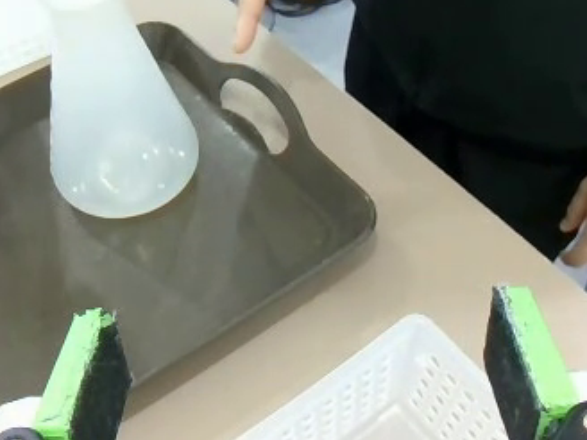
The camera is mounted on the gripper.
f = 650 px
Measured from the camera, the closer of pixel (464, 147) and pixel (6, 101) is pixel (6, 101).
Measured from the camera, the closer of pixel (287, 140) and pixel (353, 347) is pixel (353, 347).
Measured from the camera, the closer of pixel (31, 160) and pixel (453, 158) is pixel (31, 160).
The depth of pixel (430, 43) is 20.5 inches.
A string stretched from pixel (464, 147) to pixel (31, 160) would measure 15.3 inches.
